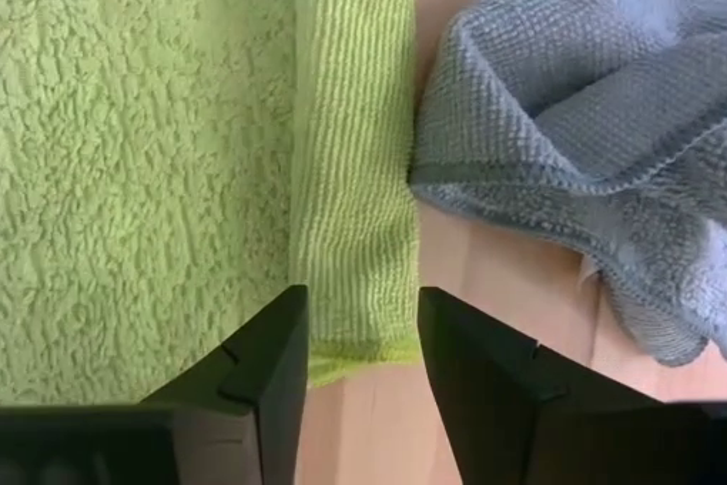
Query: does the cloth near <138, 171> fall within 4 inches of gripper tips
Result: yes
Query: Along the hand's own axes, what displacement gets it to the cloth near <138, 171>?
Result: 2.4 inches to the left; 1.1 inches up; 0.7 inches forward
